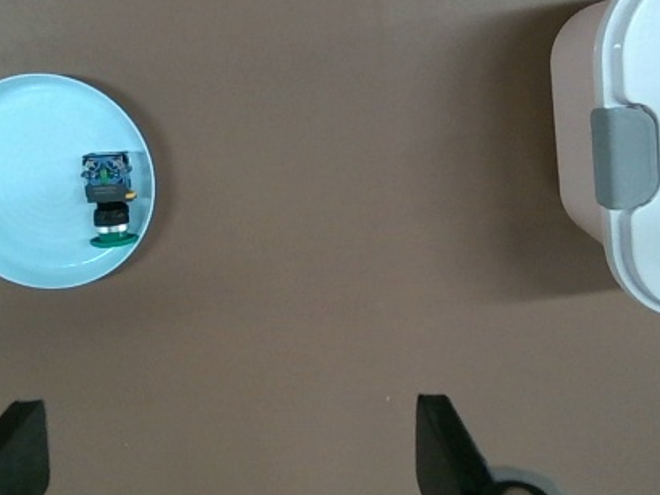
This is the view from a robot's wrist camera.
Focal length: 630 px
In the direction the gripper is pointing, how far off is the plate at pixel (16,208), in cm? Answer: 37.9 centimetres
To grab the plate, do I steer left or right? Answer: left
